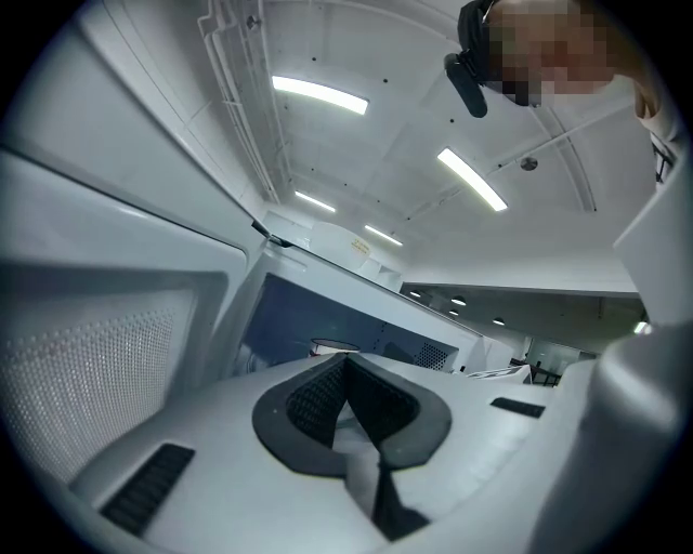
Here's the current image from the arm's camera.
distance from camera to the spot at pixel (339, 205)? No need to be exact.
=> 5.3 m
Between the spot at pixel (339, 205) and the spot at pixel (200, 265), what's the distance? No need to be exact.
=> 5.8 m
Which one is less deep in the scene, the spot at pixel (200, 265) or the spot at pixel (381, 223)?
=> The spot at pixel (200, 265)
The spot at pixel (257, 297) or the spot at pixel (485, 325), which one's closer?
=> The spot at pixel (257, 297)
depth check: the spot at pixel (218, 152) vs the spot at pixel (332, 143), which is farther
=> The spot at pixel (332, 143)
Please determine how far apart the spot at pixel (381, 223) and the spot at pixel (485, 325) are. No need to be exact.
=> 5.1 m
